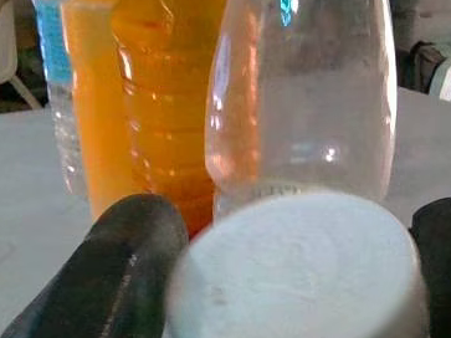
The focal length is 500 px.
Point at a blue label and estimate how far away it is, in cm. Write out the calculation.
Position in the image: (50, 18)
Edge pixels: (46, 0), (60, 82)
Apparent span = √((60 - 46)² + (82 - 0)²) = 83 px
Real span ≈ 5.4 cm
Distance from the camera = focal length · real span / apparent span = 500 · 5.4 / 83 = 32.5 cm
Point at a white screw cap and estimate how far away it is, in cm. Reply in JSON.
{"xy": [298, 306], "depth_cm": 7.2}
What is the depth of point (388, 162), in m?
0.17
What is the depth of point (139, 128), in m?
0.23
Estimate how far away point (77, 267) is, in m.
0.07
